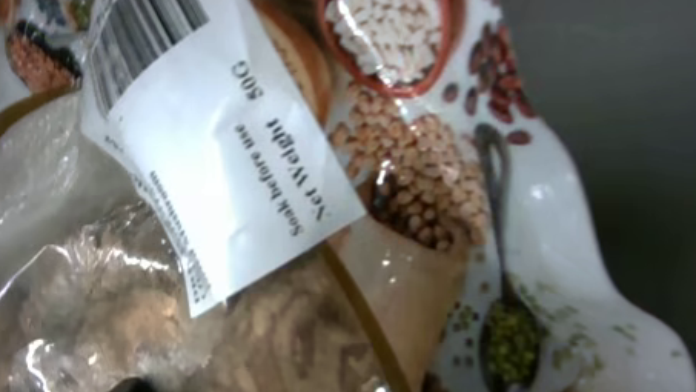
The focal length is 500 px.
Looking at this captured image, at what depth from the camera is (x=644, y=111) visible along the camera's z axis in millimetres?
103

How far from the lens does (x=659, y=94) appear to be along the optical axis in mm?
101

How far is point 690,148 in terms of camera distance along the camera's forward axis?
0.100 meters

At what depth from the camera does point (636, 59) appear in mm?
103

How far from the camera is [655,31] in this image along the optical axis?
100 millimetres

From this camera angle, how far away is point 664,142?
4.04 inches
